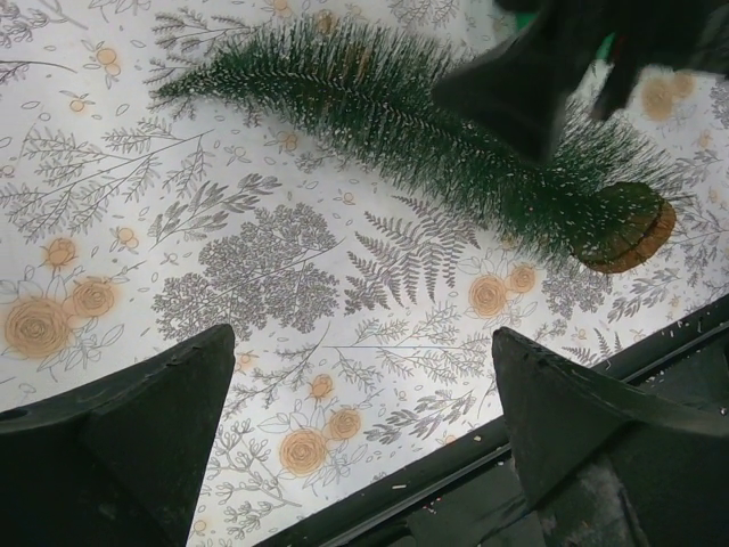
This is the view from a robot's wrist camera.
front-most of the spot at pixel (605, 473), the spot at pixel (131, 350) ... the spot at pixel (605, 473)
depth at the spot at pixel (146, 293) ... 334 millimetres
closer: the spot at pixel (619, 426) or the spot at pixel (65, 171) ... the spot at pixel (619, 426)
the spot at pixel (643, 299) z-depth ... 471 millimetres
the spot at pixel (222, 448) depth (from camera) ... 353 millimetres
